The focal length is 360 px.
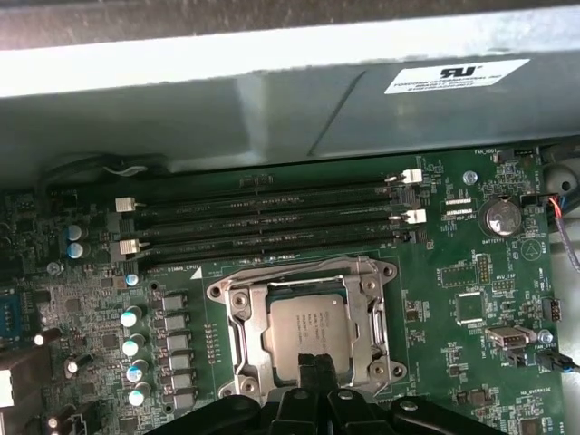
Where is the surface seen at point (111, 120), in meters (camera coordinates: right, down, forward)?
(-0.053, -0.030, 0.106)

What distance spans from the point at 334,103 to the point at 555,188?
0.620 feet

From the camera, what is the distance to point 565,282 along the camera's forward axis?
21.8 cm

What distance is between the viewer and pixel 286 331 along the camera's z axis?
186 mm

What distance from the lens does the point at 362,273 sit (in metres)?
0.192

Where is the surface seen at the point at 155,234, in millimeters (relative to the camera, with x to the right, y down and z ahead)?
(-70, 6, 186)

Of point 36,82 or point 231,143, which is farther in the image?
point 231,143

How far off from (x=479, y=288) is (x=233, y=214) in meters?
0.144

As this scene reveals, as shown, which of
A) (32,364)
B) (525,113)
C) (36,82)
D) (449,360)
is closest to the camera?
(36,82)

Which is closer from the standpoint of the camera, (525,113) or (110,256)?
(525,113)

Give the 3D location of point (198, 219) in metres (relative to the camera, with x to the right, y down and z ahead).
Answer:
(-0.048, -0.001, 0.188)

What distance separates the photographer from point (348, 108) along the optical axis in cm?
10.7

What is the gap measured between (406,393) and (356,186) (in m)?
0.119

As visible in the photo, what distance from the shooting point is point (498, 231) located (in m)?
0.195

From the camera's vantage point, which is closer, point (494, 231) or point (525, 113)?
point (525, 113)

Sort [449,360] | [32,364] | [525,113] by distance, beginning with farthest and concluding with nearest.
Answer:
[449,360], [32,364], [525,113]

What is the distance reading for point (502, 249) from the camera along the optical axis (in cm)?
20.1

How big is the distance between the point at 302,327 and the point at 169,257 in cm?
7.9

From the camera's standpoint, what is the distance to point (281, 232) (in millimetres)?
191

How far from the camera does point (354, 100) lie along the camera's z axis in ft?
0.327

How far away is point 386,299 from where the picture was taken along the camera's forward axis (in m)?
0.197

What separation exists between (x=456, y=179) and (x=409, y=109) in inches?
4.07

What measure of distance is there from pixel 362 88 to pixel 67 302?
0.182 meters
